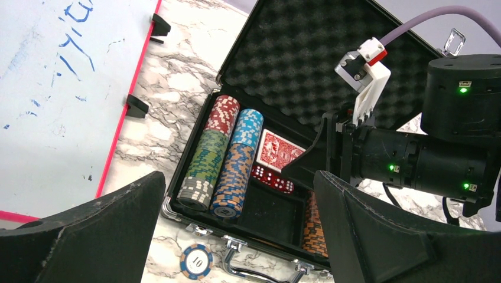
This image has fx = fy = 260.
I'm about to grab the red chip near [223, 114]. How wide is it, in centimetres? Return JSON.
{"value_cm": 3.8}
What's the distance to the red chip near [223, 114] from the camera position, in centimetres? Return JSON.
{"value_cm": 36.7}
